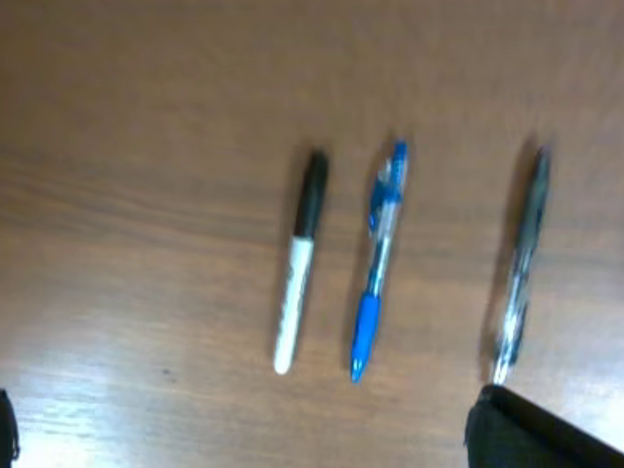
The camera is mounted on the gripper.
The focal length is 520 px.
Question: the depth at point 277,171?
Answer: 30.0 cm

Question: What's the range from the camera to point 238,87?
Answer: 29.2 cm

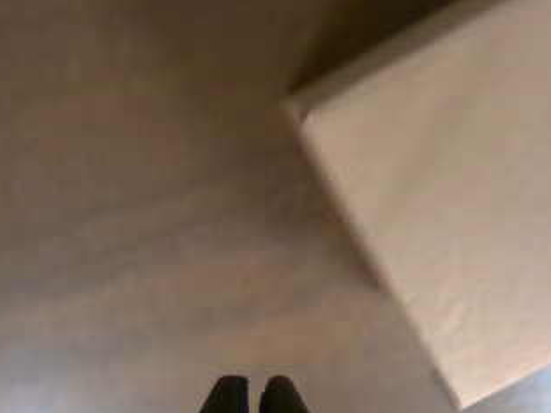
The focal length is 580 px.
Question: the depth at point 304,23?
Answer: 30.0 cm

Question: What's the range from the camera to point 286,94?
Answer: 30.7 cm

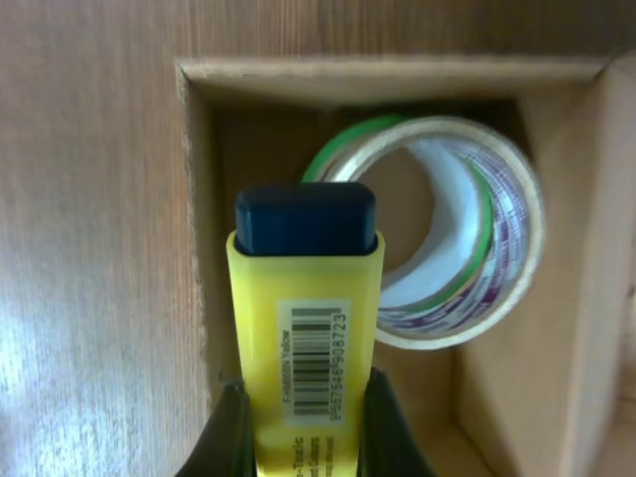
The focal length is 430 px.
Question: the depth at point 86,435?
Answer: 24.2 cm

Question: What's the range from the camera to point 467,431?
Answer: 24.5 cm

